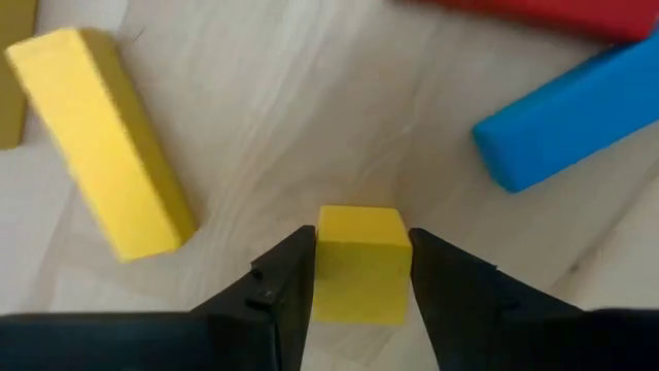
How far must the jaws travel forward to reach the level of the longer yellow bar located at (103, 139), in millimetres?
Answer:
10
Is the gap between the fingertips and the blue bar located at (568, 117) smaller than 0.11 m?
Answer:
Yes
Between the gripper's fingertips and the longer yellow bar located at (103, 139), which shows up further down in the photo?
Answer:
The gripper's fingertips
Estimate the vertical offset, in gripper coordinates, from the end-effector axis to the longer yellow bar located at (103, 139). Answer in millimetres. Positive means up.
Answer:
34
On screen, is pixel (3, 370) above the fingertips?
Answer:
No
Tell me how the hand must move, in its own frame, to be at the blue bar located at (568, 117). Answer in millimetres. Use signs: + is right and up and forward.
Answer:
(63, 41, 7)
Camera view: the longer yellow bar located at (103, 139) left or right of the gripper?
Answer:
left
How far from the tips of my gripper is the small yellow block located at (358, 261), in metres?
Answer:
0.009
